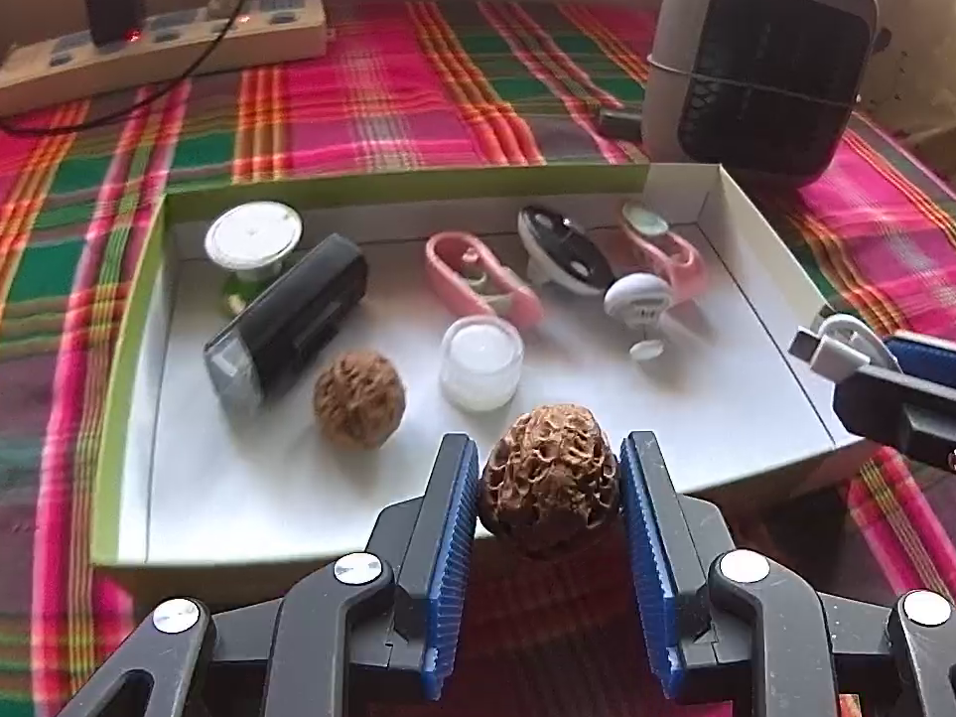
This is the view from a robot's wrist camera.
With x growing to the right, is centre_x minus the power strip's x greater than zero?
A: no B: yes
B
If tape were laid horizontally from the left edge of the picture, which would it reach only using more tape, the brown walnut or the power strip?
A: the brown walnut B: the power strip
A
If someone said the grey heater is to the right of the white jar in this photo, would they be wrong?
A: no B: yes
A
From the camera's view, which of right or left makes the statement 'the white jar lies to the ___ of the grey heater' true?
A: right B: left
B
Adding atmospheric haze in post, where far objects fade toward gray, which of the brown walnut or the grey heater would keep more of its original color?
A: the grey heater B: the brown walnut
B
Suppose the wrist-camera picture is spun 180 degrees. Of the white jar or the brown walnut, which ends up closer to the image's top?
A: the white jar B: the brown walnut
B
